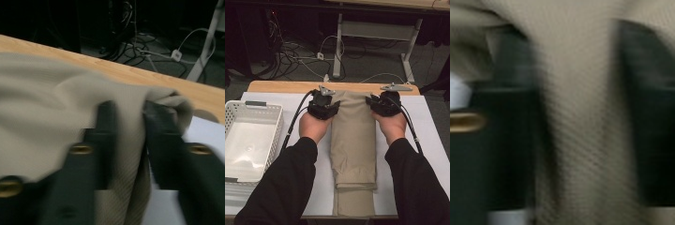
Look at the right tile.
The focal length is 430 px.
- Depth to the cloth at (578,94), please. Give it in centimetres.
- That's 10 centimetres.
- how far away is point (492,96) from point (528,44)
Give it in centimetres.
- Roughly 2 centimetres.
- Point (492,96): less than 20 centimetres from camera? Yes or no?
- yes
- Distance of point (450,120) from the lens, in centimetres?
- About 8 centimetres from the camera.
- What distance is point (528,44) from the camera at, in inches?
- Depth: 4 inches.
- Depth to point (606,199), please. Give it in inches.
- Around 4 inches.
